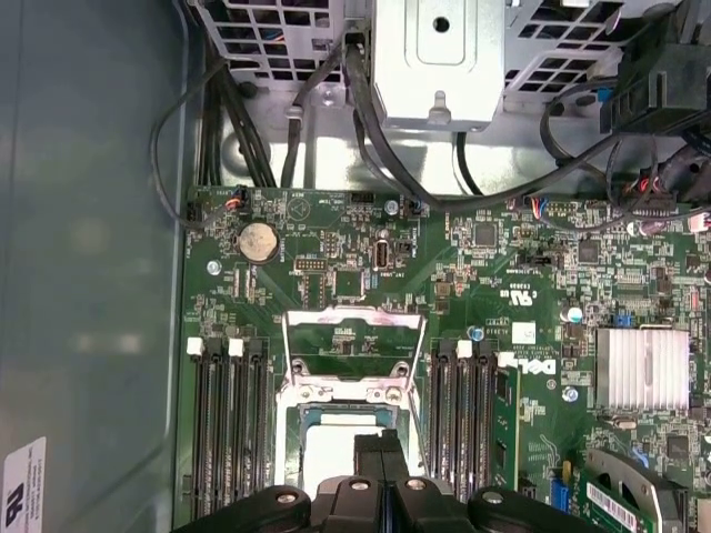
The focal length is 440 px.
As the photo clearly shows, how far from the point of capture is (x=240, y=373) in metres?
0.230

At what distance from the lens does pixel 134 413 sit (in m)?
0.190

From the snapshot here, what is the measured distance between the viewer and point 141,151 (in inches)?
7.49

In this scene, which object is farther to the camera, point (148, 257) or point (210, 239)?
point (210, 239)

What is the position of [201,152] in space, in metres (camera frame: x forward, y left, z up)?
(0.251, 0.086, 0.068)

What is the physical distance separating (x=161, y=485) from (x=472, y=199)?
0.712ft

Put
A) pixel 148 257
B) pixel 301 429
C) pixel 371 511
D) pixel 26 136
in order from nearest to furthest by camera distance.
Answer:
pixel 371 511 → pixel 26 136 → pixel 148 257 → pixel 301 429

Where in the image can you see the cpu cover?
(353, 318)

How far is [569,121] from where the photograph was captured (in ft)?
0.854

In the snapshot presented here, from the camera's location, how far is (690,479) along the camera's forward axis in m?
0.240

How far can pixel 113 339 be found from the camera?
171 millimetres

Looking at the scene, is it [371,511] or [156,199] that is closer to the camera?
[371,511]

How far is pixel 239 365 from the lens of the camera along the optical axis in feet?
0.751

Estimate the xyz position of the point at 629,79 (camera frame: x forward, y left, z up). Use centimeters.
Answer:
(18.5, -11.7, 8.2)

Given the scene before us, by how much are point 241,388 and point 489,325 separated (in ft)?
0.447

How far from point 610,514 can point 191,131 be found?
0.280 meters

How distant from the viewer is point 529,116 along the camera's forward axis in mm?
260

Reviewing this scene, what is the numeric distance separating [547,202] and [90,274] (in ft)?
0.685
